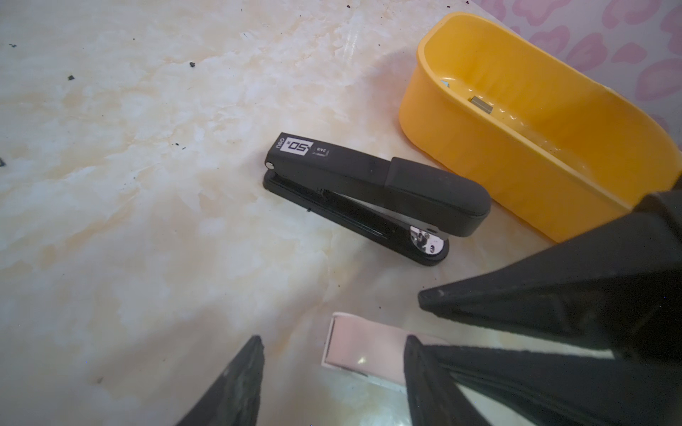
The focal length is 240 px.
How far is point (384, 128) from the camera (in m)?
0.245
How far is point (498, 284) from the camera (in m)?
0.092
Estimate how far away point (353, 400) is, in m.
0.136
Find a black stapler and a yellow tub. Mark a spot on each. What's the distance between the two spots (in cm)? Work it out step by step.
Black stapler: pixel (406, 203), depth ≈ 14.7 cm
Yellow tub: pixel (567, 153), depth ≈ 28.1 cm
Offset across the image ≈ 24.0 cm
Depth offset = 28.1 - 14.7 = 13.4 cm
Total distance = √(offset across the image² + depth offset²) = √(24.0² + 13.4²) = 27.5 cm
